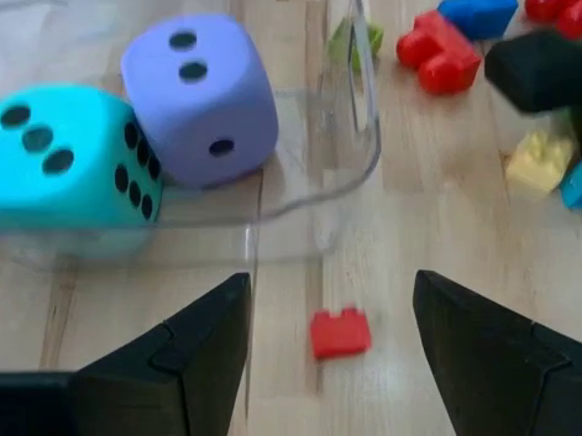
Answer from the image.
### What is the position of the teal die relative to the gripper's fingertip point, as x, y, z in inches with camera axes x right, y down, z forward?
(-5.4, -2.0, 3.9)

